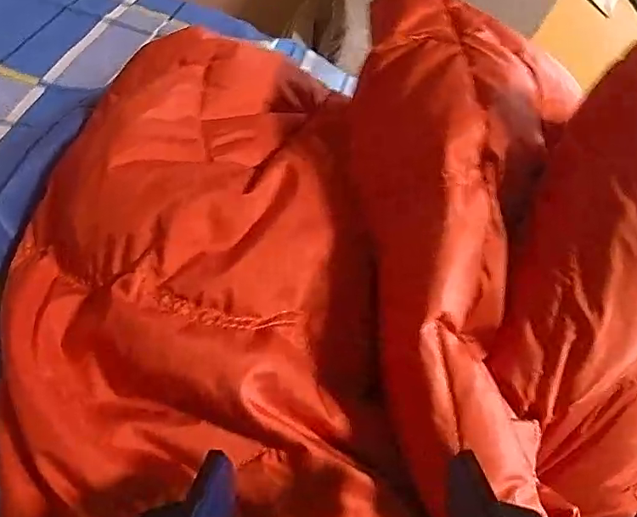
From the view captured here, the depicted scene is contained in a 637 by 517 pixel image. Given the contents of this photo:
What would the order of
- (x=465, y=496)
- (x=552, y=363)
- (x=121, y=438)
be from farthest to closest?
(x=552, y=363)
(x=121, y=438)
(x=465, y=496)

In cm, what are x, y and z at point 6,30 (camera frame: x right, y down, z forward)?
(-21.4, -16.8, 29.4)

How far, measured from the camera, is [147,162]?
0.565 ft

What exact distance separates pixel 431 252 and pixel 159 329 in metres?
0.080

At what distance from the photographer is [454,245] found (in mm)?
149

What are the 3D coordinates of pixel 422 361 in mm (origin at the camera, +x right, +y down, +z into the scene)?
(28, 28, 139)

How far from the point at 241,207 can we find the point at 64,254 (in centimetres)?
5.9

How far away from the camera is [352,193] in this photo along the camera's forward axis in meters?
0.182

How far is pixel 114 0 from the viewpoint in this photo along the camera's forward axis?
37.6 cm

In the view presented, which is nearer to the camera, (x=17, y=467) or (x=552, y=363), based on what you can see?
(x=17, y=467)

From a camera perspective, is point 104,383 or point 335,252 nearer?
point 104,383

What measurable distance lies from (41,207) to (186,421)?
100 millimetres

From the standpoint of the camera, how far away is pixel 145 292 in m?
0.146

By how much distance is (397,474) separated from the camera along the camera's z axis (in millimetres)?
138

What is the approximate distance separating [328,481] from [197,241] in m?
0.080

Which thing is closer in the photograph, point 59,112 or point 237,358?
point 237,358

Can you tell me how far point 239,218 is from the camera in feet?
0.539

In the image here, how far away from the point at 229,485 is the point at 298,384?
0.040 metres

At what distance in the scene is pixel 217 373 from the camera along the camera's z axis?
0.443ft

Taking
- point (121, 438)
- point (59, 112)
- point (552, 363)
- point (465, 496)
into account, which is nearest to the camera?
point (465, 496)

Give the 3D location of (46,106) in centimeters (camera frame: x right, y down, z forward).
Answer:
(-15.5, -9.2, 26.5)

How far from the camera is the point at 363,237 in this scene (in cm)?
17.4

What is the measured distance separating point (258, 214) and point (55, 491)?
10.3 centimetres
